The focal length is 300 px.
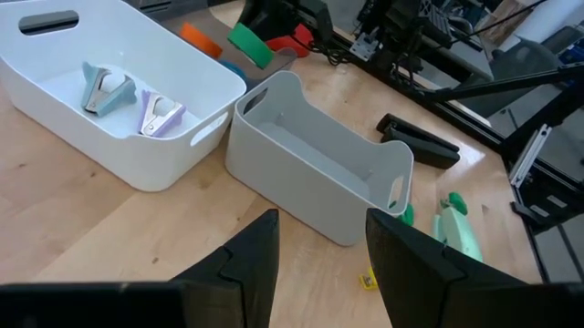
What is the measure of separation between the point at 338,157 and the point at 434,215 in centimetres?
16.6

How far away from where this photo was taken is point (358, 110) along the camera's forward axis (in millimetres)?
558

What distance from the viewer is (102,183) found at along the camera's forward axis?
0.871 feet

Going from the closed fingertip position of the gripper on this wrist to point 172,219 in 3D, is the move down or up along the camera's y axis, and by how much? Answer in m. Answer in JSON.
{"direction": "down", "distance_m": 0.029}

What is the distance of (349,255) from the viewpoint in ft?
1.067

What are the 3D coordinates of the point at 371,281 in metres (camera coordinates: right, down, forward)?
(0.082, 0.122, 0.311)

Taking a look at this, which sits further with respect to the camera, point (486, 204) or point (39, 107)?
point (486, 204)

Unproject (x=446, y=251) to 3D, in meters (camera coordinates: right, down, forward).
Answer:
(0.037, 0.021, 0.071)

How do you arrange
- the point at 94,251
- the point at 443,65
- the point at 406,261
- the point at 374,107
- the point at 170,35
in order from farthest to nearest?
the point at 443,65 > the point at 374,107 > the point at 170,35 > the point at 94,251 > the point at 406,261

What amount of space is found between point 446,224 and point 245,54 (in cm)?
35.1

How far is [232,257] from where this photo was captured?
68 mm

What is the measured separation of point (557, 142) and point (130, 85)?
14.553 ft

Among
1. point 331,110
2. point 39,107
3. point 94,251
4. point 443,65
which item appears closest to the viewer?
point 94,251

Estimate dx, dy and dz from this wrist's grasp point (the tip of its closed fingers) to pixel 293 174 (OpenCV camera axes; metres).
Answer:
(-0.011, -0.012, 0.178)

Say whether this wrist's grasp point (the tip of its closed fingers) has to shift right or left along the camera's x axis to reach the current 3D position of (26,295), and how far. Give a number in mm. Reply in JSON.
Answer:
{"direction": "left", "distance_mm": 42}

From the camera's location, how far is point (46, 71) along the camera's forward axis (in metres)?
0.304

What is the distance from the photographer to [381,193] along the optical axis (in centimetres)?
37.1

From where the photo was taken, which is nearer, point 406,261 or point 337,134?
point 406,261

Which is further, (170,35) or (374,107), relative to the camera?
(374,107)

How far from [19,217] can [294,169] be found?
0.220 metres

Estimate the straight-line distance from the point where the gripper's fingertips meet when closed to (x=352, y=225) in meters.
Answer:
0.199

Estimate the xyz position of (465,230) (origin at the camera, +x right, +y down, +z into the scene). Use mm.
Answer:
(211, 78, 361)

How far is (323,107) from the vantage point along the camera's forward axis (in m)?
0.514

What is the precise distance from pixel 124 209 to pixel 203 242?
0.074m

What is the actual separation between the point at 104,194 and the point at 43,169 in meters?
0.054

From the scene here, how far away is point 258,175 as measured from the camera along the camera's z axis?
308mm

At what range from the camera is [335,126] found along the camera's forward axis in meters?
0.391
